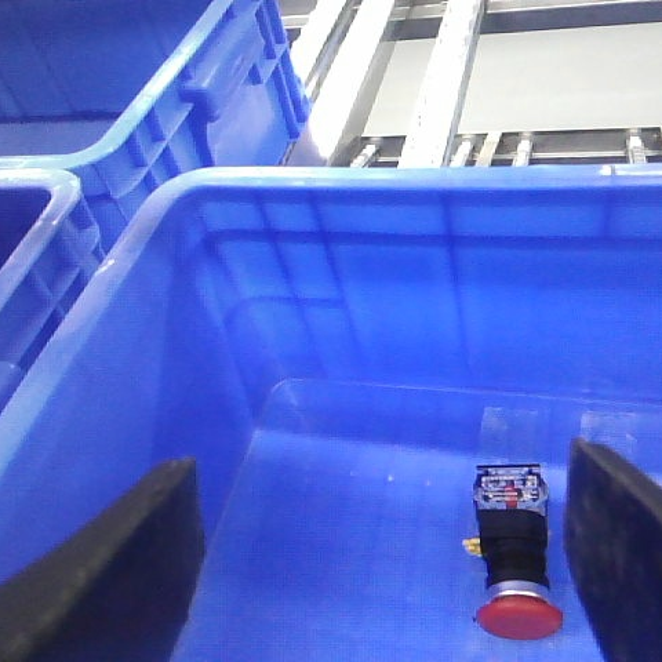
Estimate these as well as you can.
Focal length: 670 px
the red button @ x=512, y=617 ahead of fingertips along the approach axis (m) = 0.13
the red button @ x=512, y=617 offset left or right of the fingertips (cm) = 6 to the right
